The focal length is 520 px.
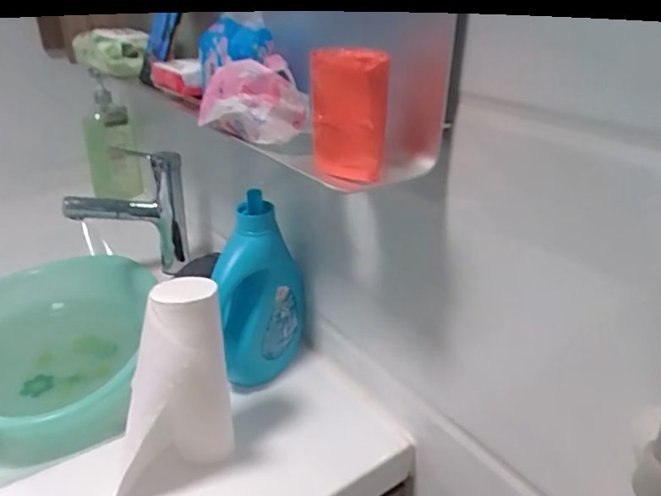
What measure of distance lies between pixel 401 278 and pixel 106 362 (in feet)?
1.696

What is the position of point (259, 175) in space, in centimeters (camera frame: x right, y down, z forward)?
(-10.7, -10.8, 77.3)

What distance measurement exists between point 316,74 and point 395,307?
0.944 ft

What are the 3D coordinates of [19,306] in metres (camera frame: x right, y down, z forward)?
(-0.533, 0.101, 0.888)

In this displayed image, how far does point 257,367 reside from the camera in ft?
2.022

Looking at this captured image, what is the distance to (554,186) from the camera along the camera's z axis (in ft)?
1.264

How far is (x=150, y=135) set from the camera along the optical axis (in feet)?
3.221

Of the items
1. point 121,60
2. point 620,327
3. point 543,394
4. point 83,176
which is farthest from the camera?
point 83,176

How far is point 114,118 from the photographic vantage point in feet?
3.350

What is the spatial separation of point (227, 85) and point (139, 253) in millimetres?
697

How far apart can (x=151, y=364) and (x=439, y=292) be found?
27.7 centimetres

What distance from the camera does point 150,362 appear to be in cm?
44.4

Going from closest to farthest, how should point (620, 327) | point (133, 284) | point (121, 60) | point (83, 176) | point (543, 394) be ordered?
1. point (620, 327)
2. point (543, 394)
3. point (121, 60)
4. point (133, 284)
5. point (83, 176)

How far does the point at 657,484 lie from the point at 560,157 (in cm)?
20.9

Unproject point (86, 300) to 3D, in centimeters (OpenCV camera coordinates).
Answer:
(-41.6, 9.0, 88.3)

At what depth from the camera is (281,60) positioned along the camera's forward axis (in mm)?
443

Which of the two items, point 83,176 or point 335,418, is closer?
point 335,418

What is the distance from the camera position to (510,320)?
51.0cm

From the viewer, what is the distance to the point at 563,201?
1.306ft

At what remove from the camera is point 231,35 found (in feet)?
1.562

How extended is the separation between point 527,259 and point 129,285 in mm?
658

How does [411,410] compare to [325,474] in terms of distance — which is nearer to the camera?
[325,474]

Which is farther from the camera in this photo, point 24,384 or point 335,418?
point 24,384
